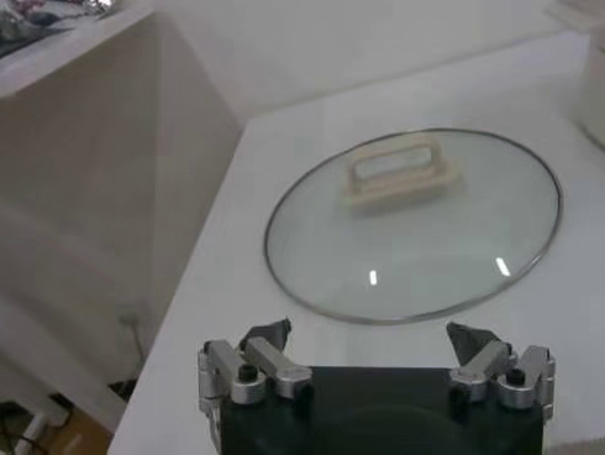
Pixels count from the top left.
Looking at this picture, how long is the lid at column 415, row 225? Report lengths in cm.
Maybe 27.2 cm.

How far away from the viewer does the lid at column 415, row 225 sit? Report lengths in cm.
It's roughly 37.0 cm from the lens.

